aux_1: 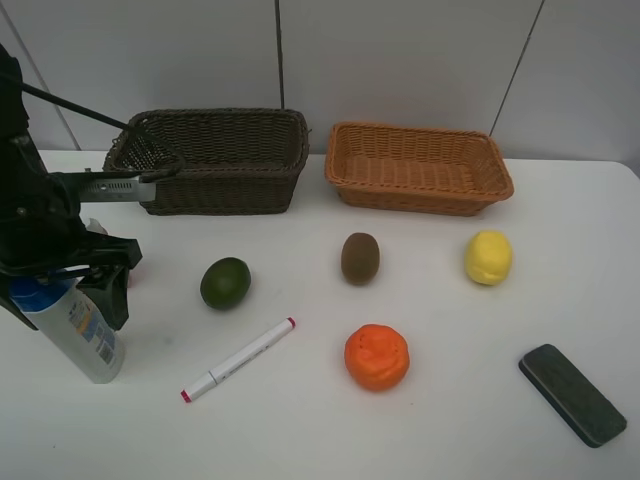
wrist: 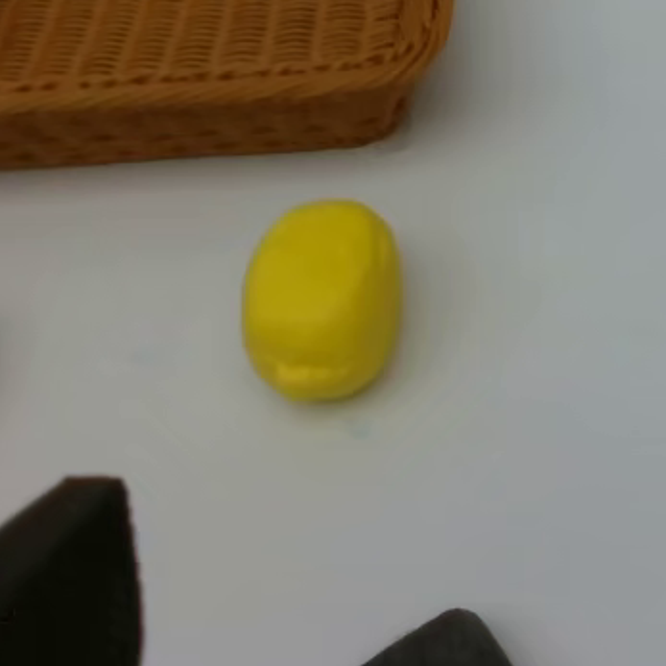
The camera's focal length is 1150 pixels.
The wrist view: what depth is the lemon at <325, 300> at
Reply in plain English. The distance between the camera and the lemon at <325, 300> comes out to 419 mm.
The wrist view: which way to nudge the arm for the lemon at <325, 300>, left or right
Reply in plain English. To bring the tool in line with the lemon at <325, 300>, nudge it left.
